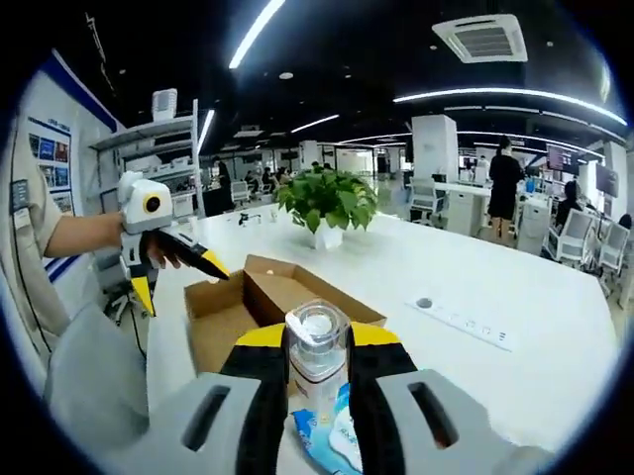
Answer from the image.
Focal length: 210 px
Tell me how far into the scene the box at (263, 301) sits, measured from the camera. Report lengths in millimeters. Roughly is fine. Leave out the unit.
=> 381
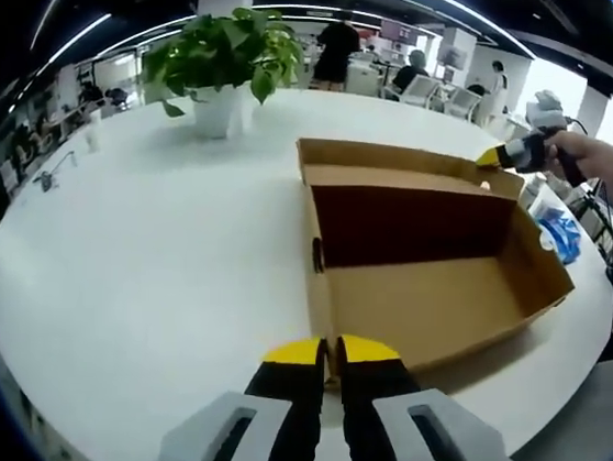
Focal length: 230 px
Tell me how far into the scene the potted plant at (224, 55) sits, measured from the camera. Report lengths in millimeters. Roughly is fine. Leave out the unit.
=> 303
